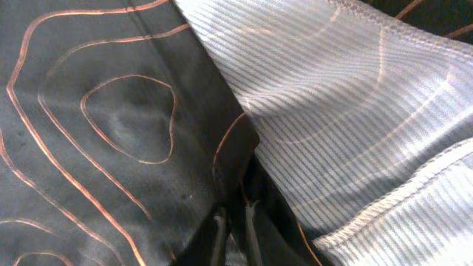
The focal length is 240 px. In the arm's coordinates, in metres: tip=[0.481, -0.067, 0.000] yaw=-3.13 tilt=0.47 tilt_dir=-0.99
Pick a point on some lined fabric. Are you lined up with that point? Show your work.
Lined fabric: at (350, 83)
Going straight down, the gripper lands at: (236, 216)
Error right in the image: about 0.042 m
Error up in the image: about 0.053 m
Image right, in the arm's axes = (cos(yaw), sin(yaw)) = (cos(-3.13), sin(-3.13)) = (-1.000, -0.012)
Image up, in the arm's axes = (-sin(yaw), cos(yaw)) = (0.012, -1.000)
Move = error right * image right + error up * image up = 0.042 * (-1.000, -0.012) + 0.053 * (0.012, -1.000) = (-0.041, -0.054) m
New position = tip + move = (0.481, -0.067) + (-0.041, -0.054) = (0.440, -0.121) m
Distance to move = sqrt((-0.041)^2 + (-0.054)^2) = 0.068 m
Lined up (within 0.02 m)? 0.068 >= 0.02, so no
